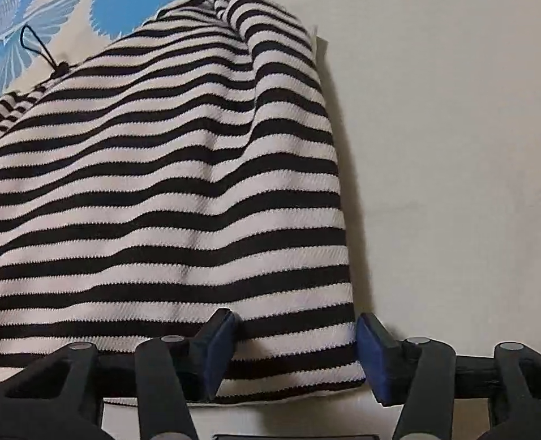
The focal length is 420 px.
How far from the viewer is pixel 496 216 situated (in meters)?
0.184

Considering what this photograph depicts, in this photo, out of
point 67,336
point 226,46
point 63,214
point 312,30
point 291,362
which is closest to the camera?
point 291,362

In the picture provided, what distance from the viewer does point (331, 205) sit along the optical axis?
161 mm

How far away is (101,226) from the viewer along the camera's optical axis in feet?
0.591

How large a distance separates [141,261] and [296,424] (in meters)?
0.100

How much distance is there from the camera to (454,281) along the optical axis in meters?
0.180

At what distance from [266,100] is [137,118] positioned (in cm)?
7.0

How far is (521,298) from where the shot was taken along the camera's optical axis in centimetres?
16.6

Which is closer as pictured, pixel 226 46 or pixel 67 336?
pixel 67 336

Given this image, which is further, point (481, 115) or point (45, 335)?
point (481, 115)

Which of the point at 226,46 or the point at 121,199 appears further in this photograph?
the point at 226,46

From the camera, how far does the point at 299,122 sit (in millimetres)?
173

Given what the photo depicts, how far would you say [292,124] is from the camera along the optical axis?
6.75 inches

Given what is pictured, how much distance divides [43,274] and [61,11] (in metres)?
0.404

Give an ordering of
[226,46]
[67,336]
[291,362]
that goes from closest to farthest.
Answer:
[291,362] → [67,336] → [226,46]

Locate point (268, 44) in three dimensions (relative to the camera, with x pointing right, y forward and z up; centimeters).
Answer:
(-0.2, 19.8, 8.7)

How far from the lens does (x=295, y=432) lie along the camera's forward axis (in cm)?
17.6

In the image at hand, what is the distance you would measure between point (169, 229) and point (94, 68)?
0.129 m

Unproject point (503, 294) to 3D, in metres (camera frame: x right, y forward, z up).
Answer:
(0.105, 0.170, -0.034)

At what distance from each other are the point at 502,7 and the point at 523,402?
26.4 centimetres

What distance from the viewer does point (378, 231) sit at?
0.202 metres

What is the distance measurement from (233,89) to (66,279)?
0.394 ft

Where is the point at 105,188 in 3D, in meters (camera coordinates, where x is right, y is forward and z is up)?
(-0.078, 0.188, 0.015)
